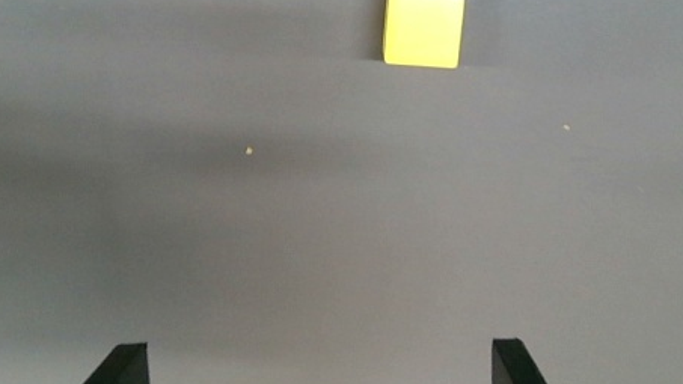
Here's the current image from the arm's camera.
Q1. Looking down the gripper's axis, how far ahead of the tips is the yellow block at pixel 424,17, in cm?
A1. 22.4 centimeters

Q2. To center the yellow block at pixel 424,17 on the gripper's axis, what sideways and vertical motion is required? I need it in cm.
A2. right by 5.4 centimeters and up by 11.3 centimeters

